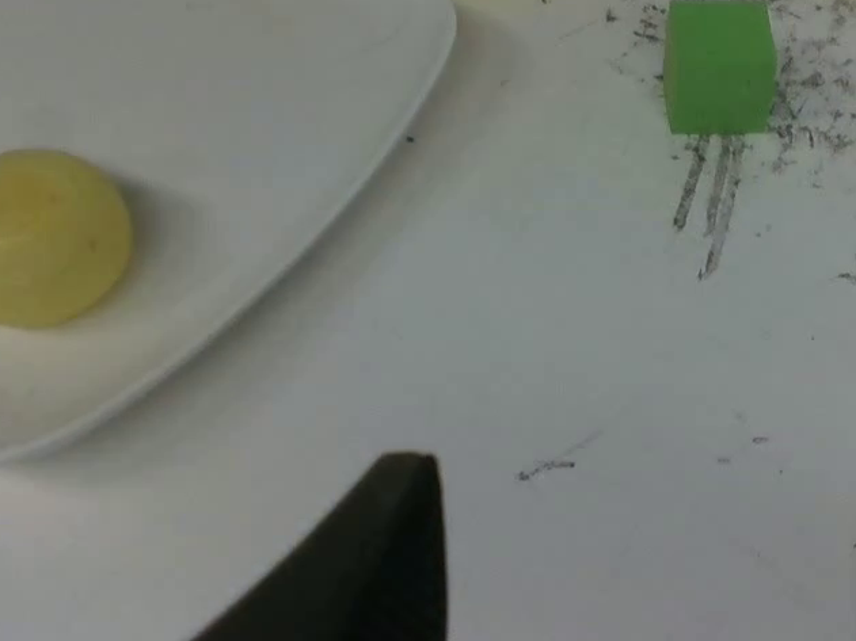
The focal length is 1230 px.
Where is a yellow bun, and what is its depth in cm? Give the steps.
Position in the image: (30, 237)
Endpoints: (33, 149), (33, 329)
Size in the image = 329 - 149 = 180 px
Real size ≈ 4.9 cm
Distance from the camera = focal length × real size / size in the image = 1230 × 4.9 / 180 = 33.5 cm
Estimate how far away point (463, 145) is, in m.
0.394
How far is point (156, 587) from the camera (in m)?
0.297
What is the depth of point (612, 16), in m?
0.437
